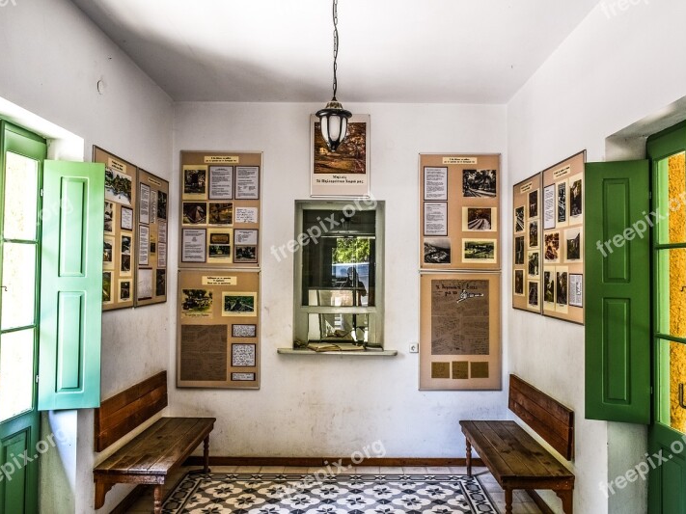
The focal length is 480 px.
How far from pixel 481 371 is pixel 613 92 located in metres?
2.76

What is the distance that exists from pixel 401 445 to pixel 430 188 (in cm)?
248

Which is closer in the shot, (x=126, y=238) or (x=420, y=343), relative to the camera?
(x=126, y=238)

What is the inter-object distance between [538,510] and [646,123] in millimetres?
2929

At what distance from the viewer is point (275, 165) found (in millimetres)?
4680

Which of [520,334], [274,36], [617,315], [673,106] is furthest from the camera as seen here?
[520,334]

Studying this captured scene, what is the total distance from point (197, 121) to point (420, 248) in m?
2.50

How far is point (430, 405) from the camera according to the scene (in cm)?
458

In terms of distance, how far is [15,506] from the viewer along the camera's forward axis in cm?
284

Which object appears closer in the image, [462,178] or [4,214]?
[4,214]

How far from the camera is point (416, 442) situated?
15.0 feet

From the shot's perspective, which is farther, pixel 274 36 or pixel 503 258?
pixel 503 258

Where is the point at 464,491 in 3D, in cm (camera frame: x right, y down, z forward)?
(101, 195, 397)

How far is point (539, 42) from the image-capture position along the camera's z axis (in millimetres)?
3402

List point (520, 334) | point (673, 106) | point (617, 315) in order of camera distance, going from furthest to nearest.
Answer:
1. point (520, 334)
2. point (617, 315)
3. point (673, 106)

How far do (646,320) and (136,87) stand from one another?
4.01 metres

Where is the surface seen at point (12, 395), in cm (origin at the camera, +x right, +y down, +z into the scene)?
(-189, 79, 277)

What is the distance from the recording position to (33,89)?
8.69ft

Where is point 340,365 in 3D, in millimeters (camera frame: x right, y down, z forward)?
(-26, 1048, 4607)

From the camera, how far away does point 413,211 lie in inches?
183

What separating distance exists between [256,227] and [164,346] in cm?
141

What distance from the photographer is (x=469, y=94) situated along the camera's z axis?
14.5 ft

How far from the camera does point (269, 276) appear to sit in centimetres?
466
